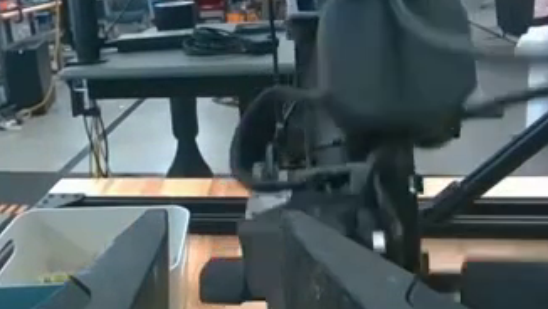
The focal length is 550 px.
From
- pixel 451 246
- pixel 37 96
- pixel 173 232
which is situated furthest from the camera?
pixel 37 96

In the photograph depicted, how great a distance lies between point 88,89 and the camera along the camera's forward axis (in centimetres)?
101.7

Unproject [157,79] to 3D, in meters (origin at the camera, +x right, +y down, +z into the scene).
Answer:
(-0.218, -0.139, 0.990)

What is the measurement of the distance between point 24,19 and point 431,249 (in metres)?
4.628

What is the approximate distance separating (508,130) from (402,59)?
3492 mm

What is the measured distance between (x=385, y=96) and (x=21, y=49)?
4279mm

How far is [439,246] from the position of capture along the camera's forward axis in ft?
2.176

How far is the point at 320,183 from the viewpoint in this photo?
0.920 feet

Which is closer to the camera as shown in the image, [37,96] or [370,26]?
[370,26]

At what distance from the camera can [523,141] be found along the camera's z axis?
0.641 m

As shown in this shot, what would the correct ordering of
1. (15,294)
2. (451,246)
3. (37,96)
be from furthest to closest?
(37,96) → (451,246) → (15,294)

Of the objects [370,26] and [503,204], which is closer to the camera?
[370,26]

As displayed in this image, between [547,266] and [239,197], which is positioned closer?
[547,266]

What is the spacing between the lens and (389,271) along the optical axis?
8.3 cm

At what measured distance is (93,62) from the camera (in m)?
1.043

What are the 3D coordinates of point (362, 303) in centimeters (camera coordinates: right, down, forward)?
(1.1, 1.9, 7.2)

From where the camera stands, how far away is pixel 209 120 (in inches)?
142.39

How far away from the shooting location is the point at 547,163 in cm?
298.2

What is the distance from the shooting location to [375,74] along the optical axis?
231 millimetres

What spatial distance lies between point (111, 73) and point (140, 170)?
2106 millimetres

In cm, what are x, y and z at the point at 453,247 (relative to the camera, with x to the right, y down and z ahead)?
(19.6, 10.4, 66.0)

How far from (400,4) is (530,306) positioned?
5.11 inches

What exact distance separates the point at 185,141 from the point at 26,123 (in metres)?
1.825
